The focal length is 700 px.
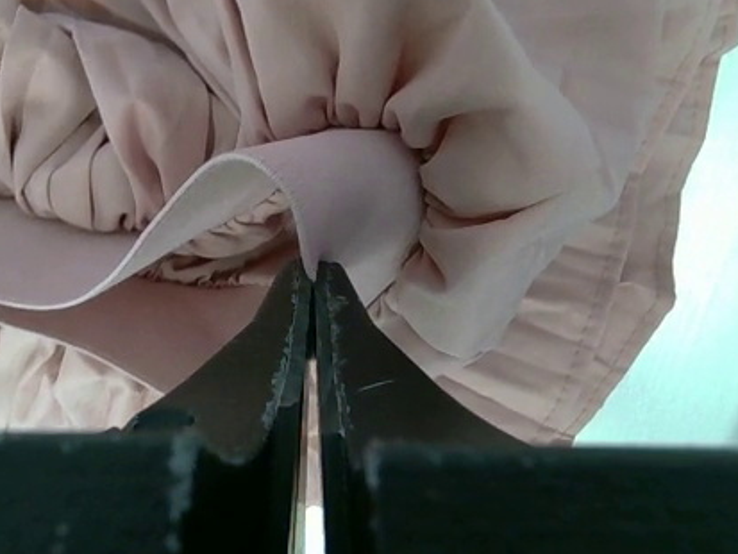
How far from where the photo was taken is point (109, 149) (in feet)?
0.694

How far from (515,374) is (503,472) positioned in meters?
0.193

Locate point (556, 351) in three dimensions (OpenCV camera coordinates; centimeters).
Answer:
(6.0, 2.2, 22.7)

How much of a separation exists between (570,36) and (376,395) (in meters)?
0.155

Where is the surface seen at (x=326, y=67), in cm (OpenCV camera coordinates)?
(-1.1, -5.7, 18.6)

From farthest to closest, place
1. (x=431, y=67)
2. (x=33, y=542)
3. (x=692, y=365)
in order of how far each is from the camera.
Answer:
(x=692, y=365) → (x=431, y=67) → (x=33, y=542)

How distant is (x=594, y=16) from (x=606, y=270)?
7.5 centimetres

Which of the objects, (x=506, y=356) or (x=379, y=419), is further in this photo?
(x=506, y=356)

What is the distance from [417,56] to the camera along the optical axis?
7.14 inches

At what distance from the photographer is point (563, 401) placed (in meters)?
0.232

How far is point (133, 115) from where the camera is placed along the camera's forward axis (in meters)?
0.205

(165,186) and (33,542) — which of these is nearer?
(33,542)

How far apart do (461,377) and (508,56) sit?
96 mm

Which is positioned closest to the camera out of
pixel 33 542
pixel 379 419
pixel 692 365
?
pixel 33 542

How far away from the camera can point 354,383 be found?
0.086m

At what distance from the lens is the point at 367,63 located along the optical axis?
0.592ft

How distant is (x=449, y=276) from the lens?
0.647 feet

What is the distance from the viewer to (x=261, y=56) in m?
0.189

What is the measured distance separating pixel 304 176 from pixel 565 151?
73mm

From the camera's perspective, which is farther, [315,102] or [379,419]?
[315,102]

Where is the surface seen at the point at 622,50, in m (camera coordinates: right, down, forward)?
(0.071, -0.064, 0.201)

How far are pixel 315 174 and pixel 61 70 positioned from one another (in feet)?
0.371

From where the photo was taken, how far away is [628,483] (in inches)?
1.54
